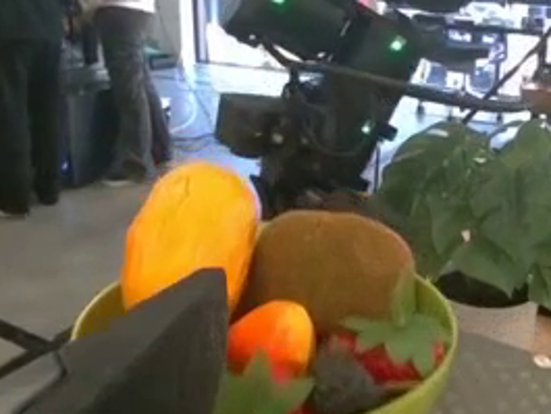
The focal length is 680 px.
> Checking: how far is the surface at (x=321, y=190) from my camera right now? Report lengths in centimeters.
I'd say 44.7 cm.
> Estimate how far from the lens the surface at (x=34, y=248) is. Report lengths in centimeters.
297.9 cm or so.
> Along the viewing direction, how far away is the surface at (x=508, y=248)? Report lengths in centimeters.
It's roughly 45.5 cm from the lens.
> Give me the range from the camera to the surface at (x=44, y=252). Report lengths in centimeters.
About 295.4 cm from the camera.
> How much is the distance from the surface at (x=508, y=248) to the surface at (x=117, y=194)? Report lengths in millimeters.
My estimate is 3291 mm.
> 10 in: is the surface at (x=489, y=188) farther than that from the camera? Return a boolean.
true
